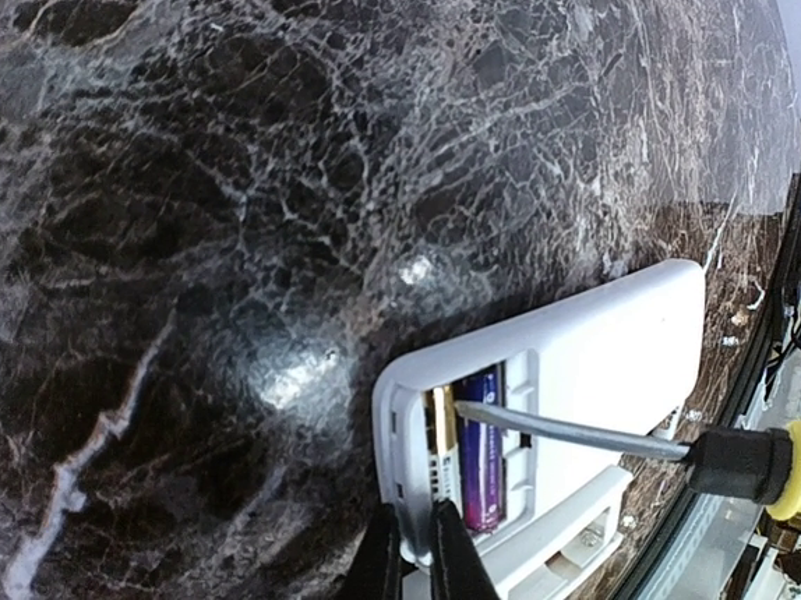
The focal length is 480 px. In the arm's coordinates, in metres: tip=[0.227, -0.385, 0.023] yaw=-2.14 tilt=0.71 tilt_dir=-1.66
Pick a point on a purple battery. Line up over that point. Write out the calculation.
Purple battery: at (477, 438)
Where the gripper would land: (390, 500)
Gap right in the image ≈ 0.014 m
Gap up in the image ≈ 0.016 m
Image right, in the arm's axes = (cos(yaw), sin(yaw)) = (cos(-2.14), sin(-2.14)) = (-0.539, -0.842)
Image up, in the arm's axes = (-sin(yaw), cos(yaw)) = (0.842, -0.539)
Move = gap right × image right + gap up × image up = 0.014 × (-0.539, -0.842) + 0.016 × (0.842, -0.539) = (0.006, -0.020) m
Goal = tip + move = (0.227, -0.385) + (0.006, -0.020) = (0.233, -0.405) m
Length of the move = √(0.006² + (-0.020)²) = 0.021 m
Lined up to begin with (within 0.02 m)? 0.021 ≥ 0.02, so no
